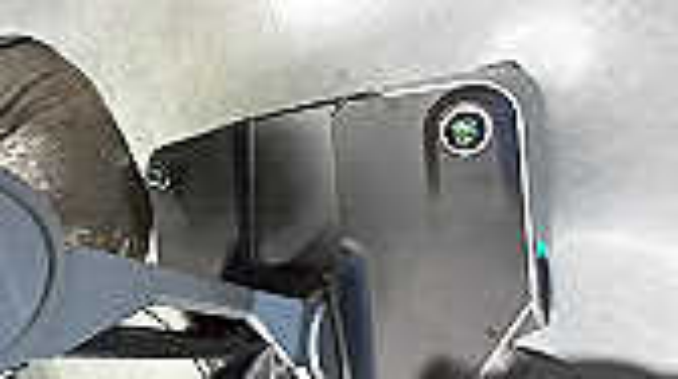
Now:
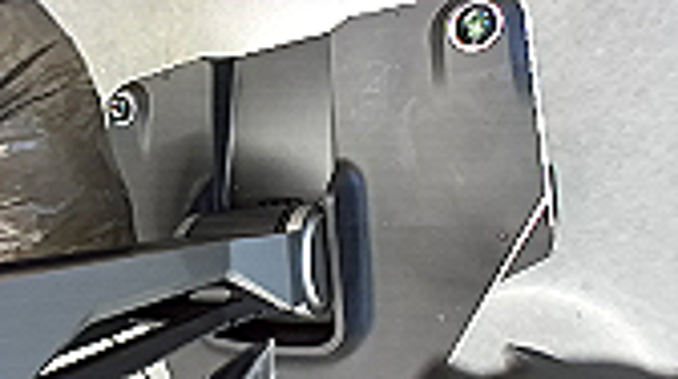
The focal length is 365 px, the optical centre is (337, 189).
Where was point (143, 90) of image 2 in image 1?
[174, 157]
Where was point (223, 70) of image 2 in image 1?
[240, 139]
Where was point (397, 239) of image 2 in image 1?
[397, 324]
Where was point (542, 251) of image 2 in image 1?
[538, 328]
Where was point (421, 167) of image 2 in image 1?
[417, 261]
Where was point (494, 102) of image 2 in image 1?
[484, 208]
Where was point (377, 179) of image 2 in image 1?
[378, 268]
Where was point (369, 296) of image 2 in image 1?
[375, 367]
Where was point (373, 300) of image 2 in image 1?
[379, 371]
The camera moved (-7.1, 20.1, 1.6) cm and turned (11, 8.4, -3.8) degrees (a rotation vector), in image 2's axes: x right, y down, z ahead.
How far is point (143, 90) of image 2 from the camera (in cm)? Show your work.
Match in image 1: (174, 157)
Lens distortion: small
With the camera's turn undone = (174, 157) rotated by (-11, -8.4, 3.8) degrees = (105, 214)
Disparity in y = 214 - 90 = 124 px
Pixels from centre = 214 - 189 = 25 px
Depth = (focal length * move down - pixels from centre * move ahead) / disparity = (365 * 20.1 - 25 * 1.6) / 124 = (7336.5 - 40) / 124 = 7296.5 / 124 = 58.8 cm
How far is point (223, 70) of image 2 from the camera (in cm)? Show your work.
Match in image 1: (240, 139)
Lens distortion: small
With the camera's turn undone = (240, 139) rotated by (-11, -8.4, 3.8) degrees = (183, 200)
Disparity in y = 200 - 70 = 130 px
Pixels from centre = 200 - 189 = 11 px
Depth = (focal length * move down - pixels from centre * move ahead) / disparity = (365 * 20.1 - 11 * 1.6) / 130 = (7336.5 - 17.6) / 130 = 7318.9 / 130 = 56.3 cm
